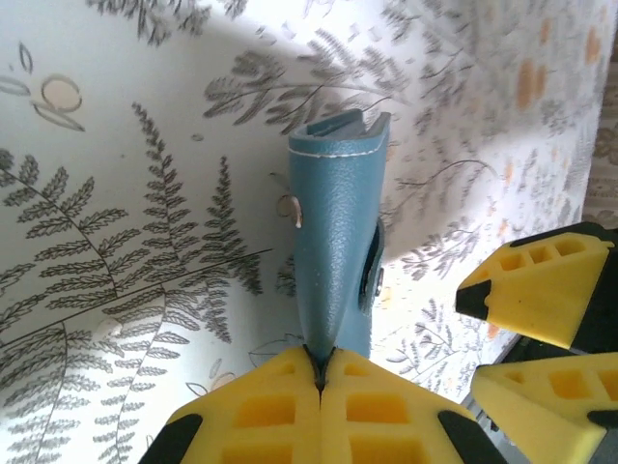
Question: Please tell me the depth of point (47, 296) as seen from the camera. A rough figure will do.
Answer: I'd estimate 0.09 meters.

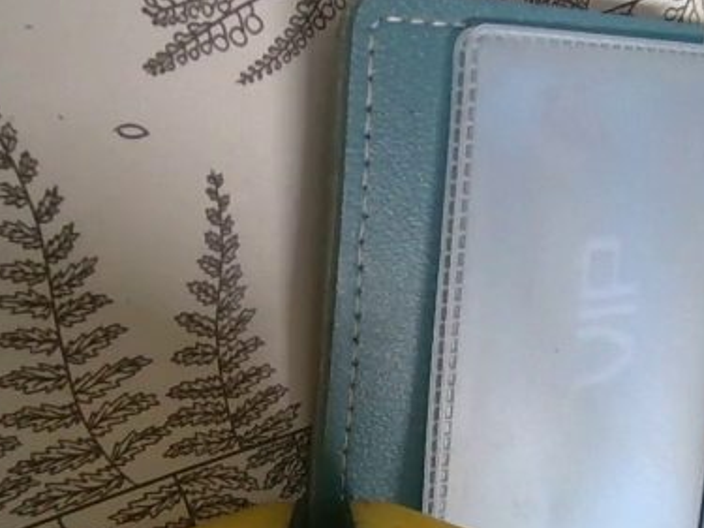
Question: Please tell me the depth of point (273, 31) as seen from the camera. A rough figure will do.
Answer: I'd estimate 0.08 meters.

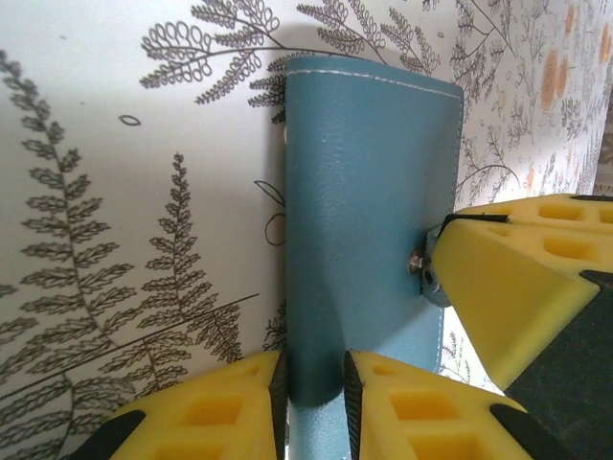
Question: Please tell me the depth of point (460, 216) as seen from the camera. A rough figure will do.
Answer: I'd estimate 0.10 meters.

